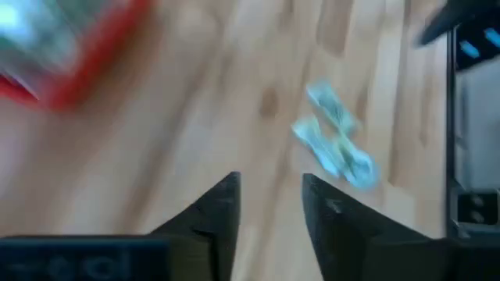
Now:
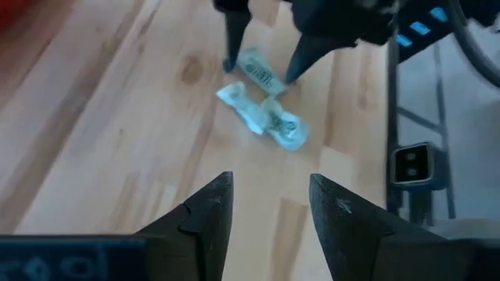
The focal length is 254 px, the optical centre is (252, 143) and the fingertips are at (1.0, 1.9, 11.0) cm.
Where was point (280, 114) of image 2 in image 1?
[350, 150]
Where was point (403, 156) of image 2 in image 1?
[468, 200]
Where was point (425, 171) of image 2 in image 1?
[494, 218]
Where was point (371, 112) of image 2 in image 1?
[431, 146]
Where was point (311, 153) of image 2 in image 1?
[377, 192]
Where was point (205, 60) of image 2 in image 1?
[281, 92]
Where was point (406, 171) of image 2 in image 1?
[471, 214]
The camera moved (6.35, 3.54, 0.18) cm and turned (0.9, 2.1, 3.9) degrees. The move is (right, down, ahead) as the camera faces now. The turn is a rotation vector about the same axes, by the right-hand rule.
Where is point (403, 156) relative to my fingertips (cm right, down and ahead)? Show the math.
Same point in image 1: (468, 200)
Lens distortion: small
Without the rotation = (468, 200) rotated by (-0.9, -2.1, -3.9) degrees = (456, 188)
Parallax in x = 456 - 403 = 53 px
Pixels from centre = 456 - 252 = 204 px
Depth = (focal length * move right - pixels from centre * move ahead) / parallax = (254 * 6.35 - 204 * 0.18) / 53 = (1612.9 - 36.72) / 53 = 1576.18 / 53 = 29.7 cm
Right of the camera: about 17.9 cm
Down from the camera: about 1.6 cm
From the fingertips = (right, down, depth) - fingertips = (17.9, 1.6, 29.7) - (1.0, 1.9, 11.0) = (16.9, -0.3, 18.7) cm
Between the fingers? no
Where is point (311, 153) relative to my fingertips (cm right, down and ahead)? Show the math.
Same point in image 1: (377, 192)
Lens distortion: small
Without the rotation = (377, 192) rotated by (-0.9, -2.1, -3.9) degrees = (369, 187)
Parallax in x = 369 - 311 = 58 px
Pixels from centre = 369 - 252 = 117 px
Depth = (focal length * move right - pixels from centre * move ahead) / parallax = (254 * 6.35 - 117 * 0.18) / 58 = (1612.9 - 21.06) / 58 = 1591.84 / 58 = 27.4 cm
Right of the camera = (x - centre x) * depth / focal length = (311 - 252) * 27.4 / 254 = 6.4 cm
Down from the camera = (y - centre y) * depth / focal length = (153 - 143) * 27.4 / 254 = 1.1 cm
From the fingertips = (right, down, depth) - fingertips = (6.4, 1.1, 27.4) - (1.0, 1.9, 11.0) = (5.4, -0.8, 16.4) cm
Between the fingers? no
